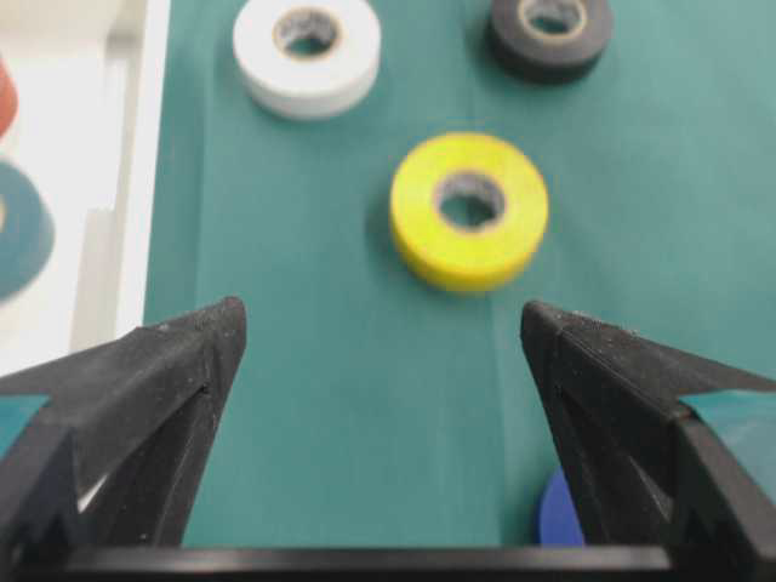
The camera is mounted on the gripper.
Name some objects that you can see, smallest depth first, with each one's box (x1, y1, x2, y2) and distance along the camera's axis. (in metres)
blue tape roll: [538, 469, 586, 547], 0.302 m
yellow tape roll: [390, 133, 549, 293], 0.349 m
white tape roll: [233, 0, 381, 119], 0.392 m
white tray: [0, 0, 170, 377], 0.400 m
black tape roll: [489, 0, 614, 84], 0.406 m

